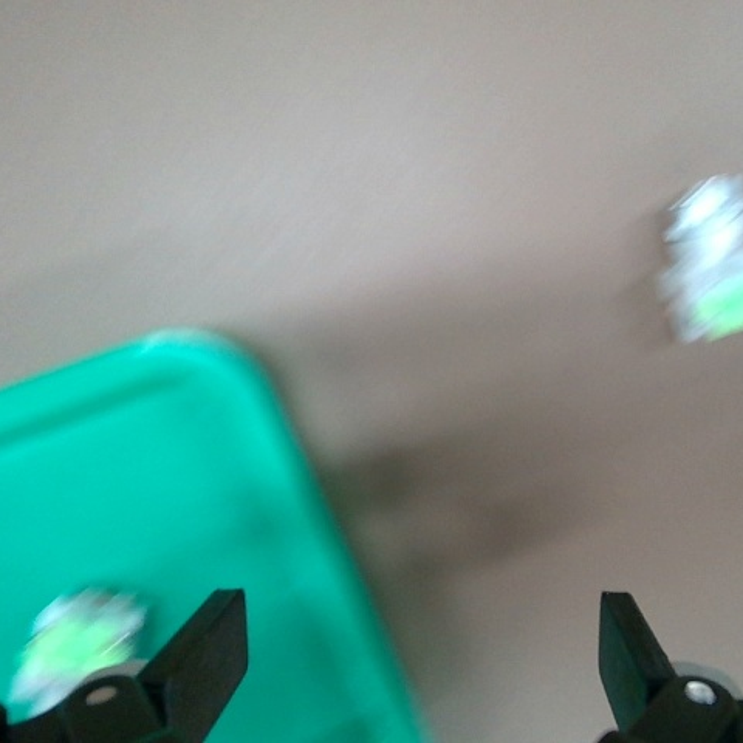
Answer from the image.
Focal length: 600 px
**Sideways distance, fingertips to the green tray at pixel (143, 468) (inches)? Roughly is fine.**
Just about 5 in to the left.

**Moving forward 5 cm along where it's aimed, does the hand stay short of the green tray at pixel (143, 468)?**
Yes

